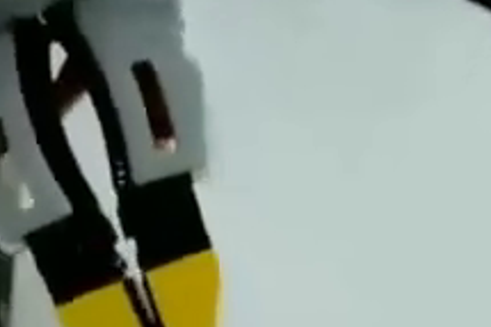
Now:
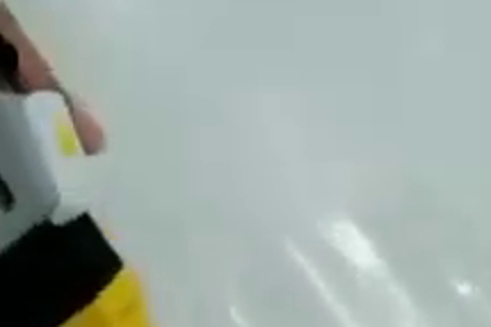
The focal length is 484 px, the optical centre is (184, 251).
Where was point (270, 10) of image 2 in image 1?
[329, 125]
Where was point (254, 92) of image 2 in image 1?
[302, 203]
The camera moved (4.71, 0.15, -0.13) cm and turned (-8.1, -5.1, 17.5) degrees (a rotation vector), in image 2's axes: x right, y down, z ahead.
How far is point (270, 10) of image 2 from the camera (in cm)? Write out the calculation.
In image 1: (329, 125)
Lens distortion: too large to triangulate
Depth ≈ 42.7 cm
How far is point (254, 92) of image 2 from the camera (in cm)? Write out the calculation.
In image 1: (302, 203)
Lens distortion: too large to triangulate
Depth ≈ 34.8 cm
